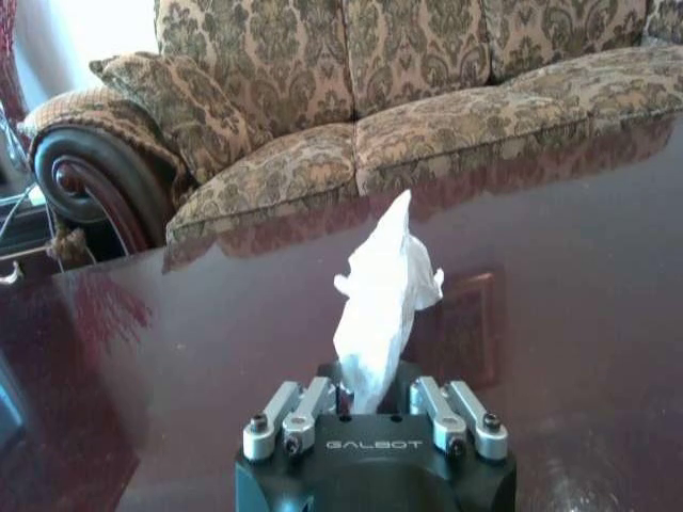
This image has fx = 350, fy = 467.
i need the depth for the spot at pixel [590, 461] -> 15.0 cm.
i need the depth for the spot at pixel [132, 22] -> 156.1 cm.
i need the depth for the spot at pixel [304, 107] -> 131.3 cm.
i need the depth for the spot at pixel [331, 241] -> 40.5 cm.
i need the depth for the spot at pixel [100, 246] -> 100.9 cm.
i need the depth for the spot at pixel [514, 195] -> 39.0 cm.
